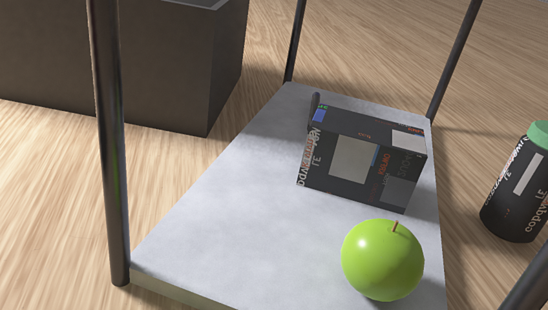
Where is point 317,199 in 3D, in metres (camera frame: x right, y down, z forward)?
(0.048, 0.049, 0.428)

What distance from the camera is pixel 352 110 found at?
655 millimetres

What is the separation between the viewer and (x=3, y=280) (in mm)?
304

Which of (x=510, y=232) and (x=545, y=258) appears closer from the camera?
(x=545, y=258)

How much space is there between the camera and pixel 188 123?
20.70 inches

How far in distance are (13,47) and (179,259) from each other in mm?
380

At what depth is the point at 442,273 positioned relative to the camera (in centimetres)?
36.1

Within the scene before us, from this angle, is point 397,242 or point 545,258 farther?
point 397,242

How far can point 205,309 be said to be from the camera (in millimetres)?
306

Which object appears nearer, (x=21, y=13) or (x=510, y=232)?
(x=510, y=232)

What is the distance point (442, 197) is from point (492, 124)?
33.7 cm

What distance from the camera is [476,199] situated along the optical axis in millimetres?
511

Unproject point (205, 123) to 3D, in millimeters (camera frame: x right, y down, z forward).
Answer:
(-91, -43, 522)

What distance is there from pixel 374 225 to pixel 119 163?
196 millimetres

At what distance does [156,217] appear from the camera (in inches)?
15.33

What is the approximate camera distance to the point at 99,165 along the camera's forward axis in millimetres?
446

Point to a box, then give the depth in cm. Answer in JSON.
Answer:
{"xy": [362, 158], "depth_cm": 40.7}

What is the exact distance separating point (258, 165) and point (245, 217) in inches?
3.82
